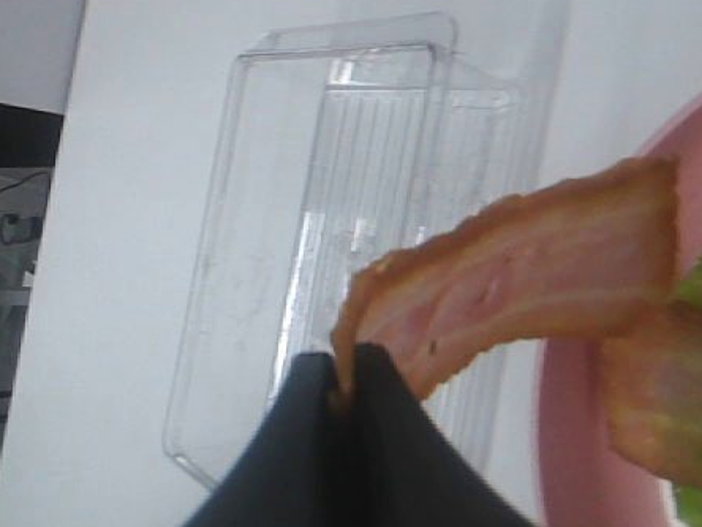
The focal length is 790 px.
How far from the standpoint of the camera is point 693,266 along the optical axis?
0.22 m

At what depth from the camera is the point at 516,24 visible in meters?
0.29

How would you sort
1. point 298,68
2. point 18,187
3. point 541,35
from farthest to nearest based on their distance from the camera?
point 18,187, point 298,68, point 541,35

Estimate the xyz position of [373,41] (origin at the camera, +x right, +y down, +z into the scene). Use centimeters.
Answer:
(0.8, -8.0, 27.9)

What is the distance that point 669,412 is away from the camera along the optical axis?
207mm

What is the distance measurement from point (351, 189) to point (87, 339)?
29.4cm

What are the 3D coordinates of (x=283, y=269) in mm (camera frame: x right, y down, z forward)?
(-33, 3, 385)

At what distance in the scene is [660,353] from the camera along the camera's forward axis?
209 millimetres

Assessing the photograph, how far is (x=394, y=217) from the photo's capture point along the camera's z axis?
0.33 metres

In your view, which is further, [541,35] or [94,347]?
[94,347]

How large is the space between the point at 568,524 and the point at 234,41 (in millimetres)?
315

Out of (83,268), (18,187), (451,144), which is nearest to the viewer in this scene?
(451,144)

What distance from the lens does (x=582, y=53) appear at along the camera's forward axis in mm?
268

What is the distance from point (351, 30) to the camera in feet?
0.96

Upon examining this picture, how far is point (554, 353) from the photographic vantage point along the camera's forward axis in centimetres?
23.6

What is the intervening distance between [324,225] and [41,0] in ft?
1.19

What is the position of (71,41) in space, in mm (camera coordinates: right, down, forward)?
(-220, -175, 610)

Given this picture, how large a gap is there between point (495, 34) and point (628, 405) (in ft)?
0.49

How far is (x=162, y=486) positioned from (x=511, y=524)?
42.1 cm

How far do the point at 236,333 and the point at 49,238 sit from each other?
0.31 metres

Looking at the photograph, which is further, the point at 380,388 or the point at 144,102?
the point at 144,102

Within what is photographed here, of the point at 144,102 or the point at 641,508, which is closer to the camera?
the point at 641,508

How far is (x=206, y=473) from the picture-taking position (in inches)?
13.41
